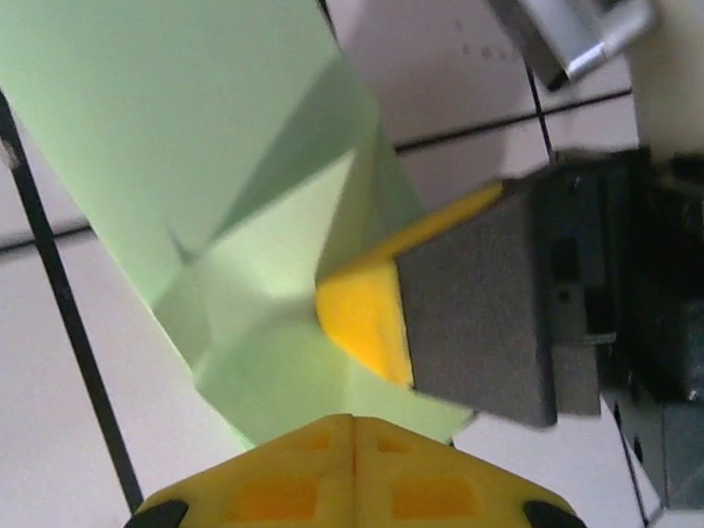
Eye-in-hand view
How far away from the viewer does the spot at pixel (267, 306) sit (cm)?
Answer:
15.6 cm
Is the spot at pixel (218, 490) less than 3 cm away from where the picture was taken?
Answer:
Nope
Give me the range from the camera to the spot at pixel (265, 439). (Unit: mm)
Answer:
153 mm
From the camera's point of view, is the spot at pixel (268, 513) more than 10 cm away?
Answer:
Nope
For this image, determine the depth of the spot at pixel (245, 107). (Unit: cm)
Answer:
15.5 cm
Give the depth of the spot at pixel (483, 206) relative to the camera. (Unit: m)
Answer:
0.129 m
